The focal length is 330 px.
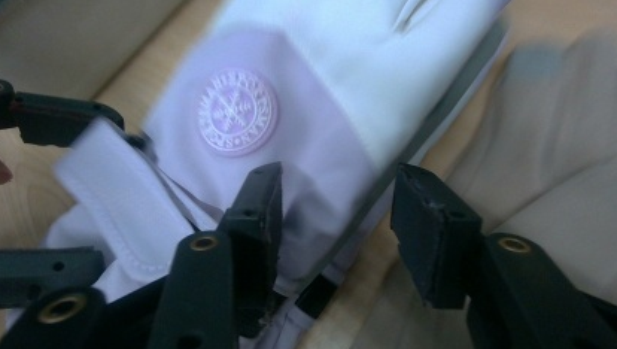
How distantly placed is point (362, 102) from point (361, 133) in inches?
0.41

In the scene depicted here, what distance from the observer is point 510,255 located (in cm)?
6.3

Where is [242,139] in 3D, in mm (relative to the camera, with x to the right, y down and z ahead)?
(-22, -11, 106)

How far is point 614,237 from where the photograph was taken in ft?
0.38

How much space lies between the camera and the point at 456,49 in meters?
0.10

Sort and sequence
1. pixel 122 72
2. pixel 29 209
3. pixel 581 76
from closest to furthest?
pixel 581 76, pixel 29 209, pixel 122 72

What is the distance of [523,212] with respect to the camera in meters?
0.13

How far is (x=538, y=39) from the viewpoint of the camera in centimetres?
15.5

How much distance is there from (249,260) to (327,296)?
0.249ft

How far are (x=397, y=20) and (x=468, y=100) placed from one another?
2.81 inches

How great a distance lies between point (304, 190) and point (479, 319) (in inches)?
2.18

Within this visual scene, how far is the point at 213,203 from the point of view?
104mm

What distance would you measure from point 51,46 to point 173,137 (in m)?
0.16

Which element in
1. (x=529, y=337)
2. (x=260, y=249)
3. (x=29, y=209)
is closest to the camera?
(x=529, y=337)

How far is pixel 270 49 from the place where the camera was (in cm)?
11.0

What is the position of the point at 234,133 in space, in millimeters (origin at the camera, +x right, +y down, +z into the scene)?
(-24, -13, 106)

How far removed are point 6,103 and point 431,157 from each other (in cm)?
18.0

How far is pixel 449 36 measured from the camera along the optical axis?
100 mm

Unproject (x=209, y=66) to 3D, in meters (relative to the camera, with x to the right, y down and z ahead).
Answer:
(-0.035, -0.038, 0.112)

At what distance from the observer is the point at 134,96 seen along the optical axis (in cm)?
22.8

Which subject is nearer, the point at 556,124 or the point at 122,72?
the point at 556,124

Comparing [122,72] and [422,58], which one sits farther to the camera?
[122,72]

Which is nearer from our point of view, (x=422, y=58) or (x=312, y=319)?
(x=422, y=58)
